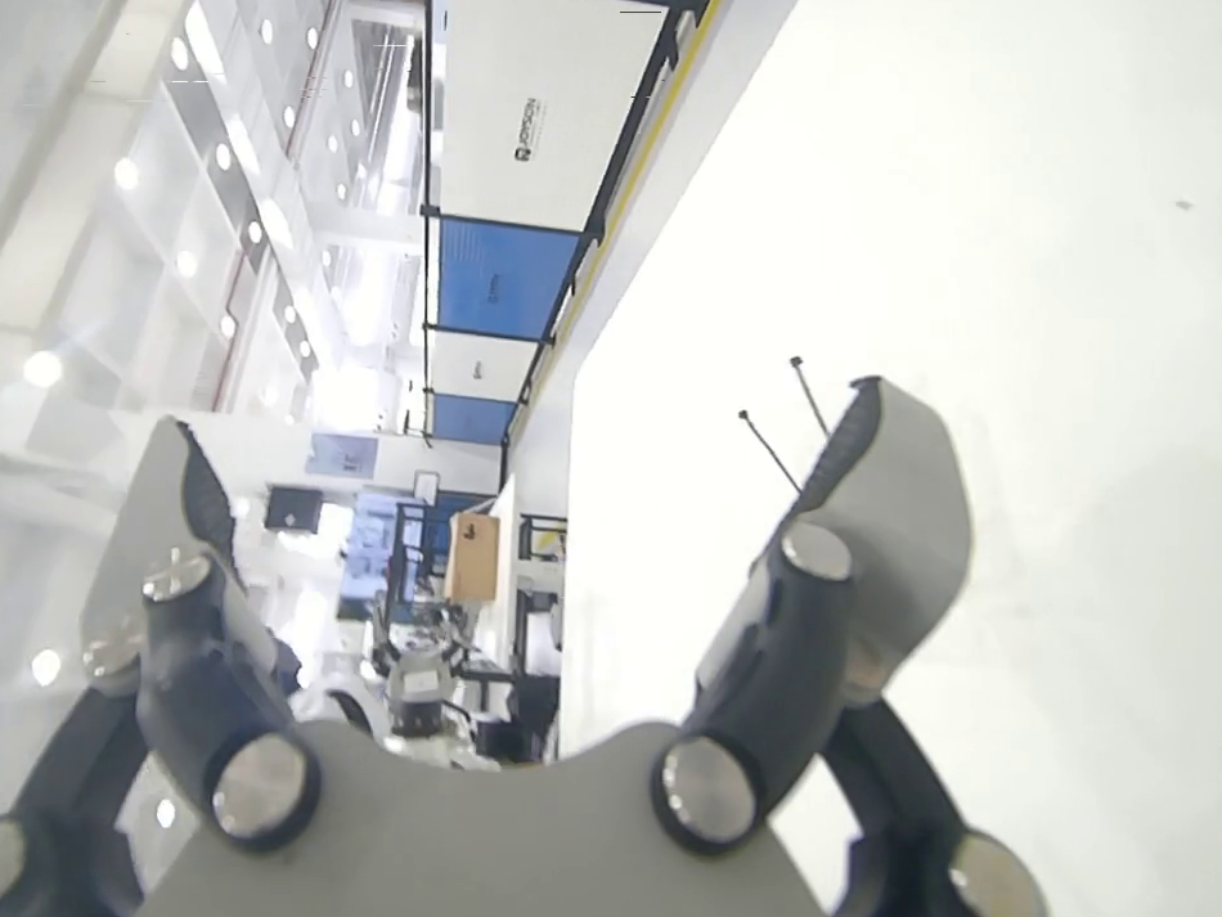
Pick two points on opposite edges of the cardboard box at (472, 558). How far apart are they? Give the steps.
Physical size ≈ 31.1 cm
Opposite edges: (469, 601), (476, 515)
Size in the image = √((476 − 469)² + (601 − 515)²) = 86 px
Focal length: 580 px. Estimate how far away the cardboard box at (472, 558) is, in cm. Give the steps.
Distance = focal length × physical size / size in the image = 580 × 31.1 / 86 = 209.7 cm
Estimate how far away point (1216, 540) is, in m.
0.152
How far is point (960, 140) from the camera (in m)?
0.258
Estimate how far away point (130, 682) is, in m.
0.077
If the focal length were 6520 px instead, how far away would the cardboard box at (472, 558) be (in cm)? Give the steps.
Distance = focal length × physical size / size in the image = 6520 × 31.1 / 86 = 2357.8 cm
